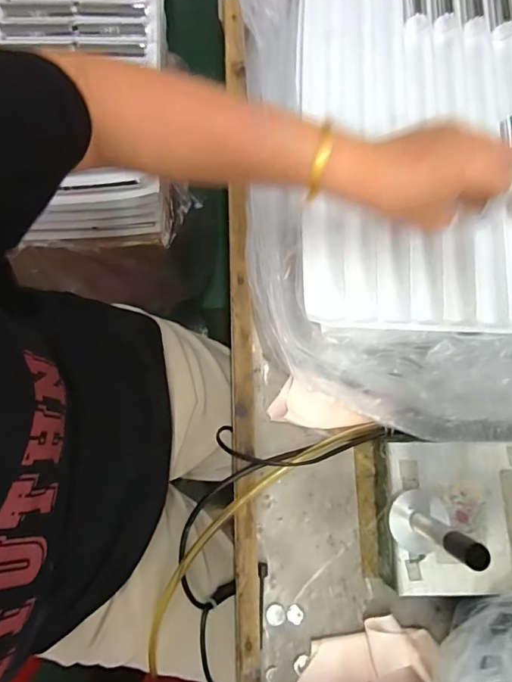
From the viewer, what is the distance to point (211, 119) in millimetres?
291

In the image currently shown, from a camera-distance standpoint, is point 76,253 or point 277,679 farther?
point 76,253

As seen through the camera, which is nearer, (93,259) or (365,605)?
(365,605)

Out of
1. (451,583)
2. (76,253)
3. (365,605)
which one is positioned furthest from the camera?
(76,253)

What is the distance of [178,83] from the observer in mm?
300

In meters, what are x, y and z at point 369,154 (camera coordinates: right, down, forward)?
(0.077, -0.126, 0.299)

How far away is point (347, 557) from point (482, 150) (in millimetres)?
354

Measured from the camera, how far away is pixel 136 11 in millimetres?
548

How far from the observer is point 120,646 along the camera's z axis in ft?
1.525

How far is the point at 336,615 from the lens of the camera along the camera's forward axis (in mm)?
409

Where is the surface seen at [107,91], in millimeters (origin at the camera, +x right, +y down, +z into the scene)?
(-97, -162, 280)

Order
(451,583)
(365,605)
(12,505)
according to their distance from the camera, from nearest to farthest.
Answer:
(12,505), (451,583), (365,605)

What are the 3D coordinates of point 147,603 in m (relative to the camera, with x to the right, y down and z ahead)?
(-0.114, 0.275, 0.468)

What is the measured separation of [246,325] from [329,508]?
0.188 metres

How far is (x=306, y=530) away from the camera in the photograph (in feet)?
1.376

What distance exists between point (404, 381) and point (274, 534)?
0.186m

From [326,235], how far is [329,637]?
0.361 m

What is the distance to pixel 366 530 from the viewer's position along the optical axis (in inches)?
16.58

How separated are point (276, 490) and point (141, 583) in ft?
0.604

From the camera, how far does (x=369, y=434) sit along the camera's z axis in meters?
0.418

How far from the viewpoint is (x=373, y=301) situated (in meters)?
0.413

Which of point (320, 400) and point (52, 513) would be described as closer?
point (52, 513)

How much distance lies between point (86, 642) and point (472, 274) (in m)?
0.524
